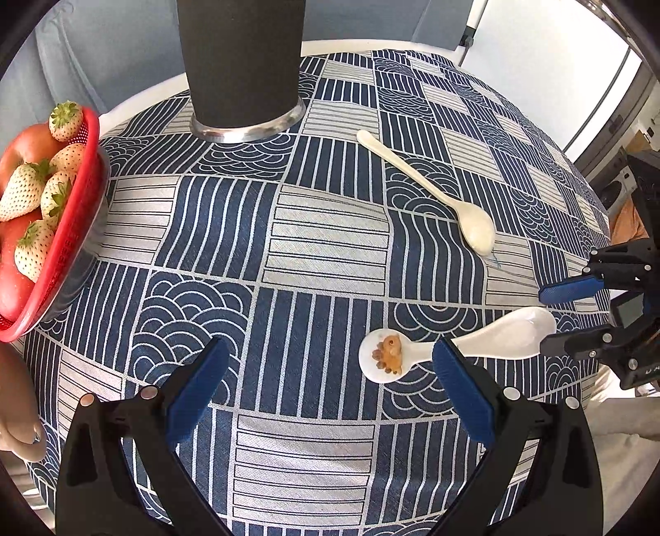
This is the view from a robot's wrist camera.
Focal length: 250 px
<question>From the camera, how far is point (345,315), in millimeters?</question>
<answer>Maybe 143 mm.</answer>
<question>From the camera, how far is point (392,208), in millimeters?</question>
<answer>Maybe 179 mm.</answer>
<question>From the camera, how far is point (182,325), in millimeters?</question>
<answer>Maybe 126 mm.</answer>
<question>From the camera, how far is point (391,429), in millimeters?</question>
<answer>Maybe 118 mm.</answer>
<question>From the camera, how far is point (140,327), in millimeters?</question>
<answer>Maybe 120 mm.</answer>
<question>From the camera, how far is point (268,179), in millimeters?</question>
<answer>Maybe 172 mm.</answer>
